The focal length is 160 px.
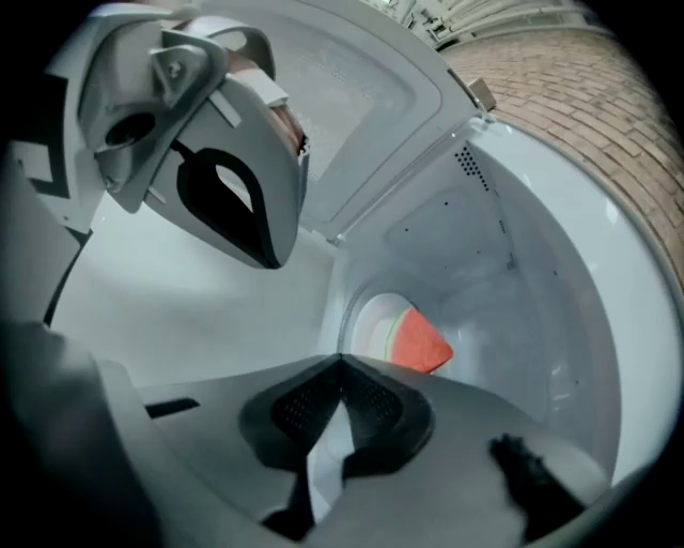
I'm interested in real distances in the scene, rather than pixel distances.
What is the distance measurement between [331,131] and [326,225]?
0.11 meters

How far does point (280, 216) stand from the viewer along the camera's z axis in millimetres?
75

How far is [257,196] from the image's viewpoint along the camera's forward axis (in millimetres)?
65

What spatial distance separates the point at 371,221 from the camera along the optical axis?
187 mm

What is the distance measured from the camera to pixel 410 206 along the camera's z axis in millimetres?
162

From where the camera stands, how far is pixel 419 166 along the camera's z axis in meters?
0.13

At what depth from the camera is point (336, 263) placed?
212mm

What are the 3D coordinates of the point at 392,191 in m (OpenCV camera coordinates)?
(0.052, -0.084, 0.152)

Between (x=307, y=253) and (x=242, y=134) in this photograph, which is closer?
(x=242, y=134)

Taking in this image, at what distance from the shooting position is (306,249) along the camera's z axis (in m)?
0.22

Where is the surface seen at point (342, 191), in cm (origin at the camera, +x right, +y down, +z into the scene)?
(0.0, -9.1, 16.9)

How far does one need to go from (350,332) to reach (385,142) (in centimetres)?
18.2

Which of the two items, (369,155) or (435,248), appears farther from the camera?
(435,248)

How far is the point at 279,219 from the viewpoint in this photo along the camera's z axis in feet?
0.25

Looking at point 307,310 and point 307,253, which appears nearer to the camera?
point 307,310

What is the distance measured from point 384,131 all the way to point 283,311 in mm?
203

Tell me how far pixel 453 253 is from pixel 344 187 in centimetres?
18.5
